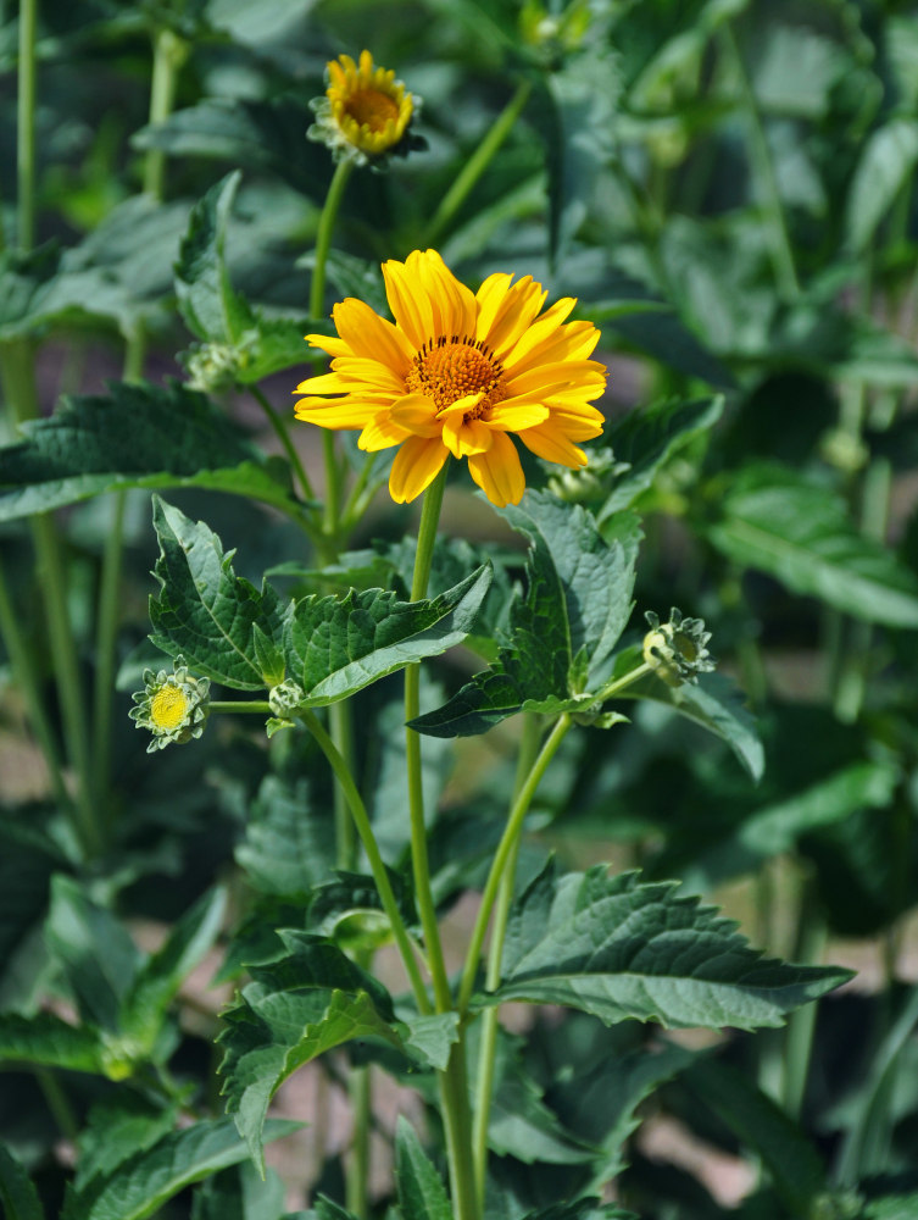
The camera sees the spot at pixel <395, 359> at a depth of 40.9 centimeters.
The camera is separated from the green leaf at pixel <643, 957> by 43.6 centimeters.
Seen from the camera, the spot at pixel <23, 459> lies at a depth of 49.2 centimeters.
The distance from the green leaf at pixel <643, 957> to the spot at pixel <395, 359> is 14.7 centimeters.
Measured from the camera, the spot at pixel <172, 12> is 61.8 centimeters away.
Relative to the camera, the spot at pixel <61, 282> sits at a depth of 56.9 centimeters.
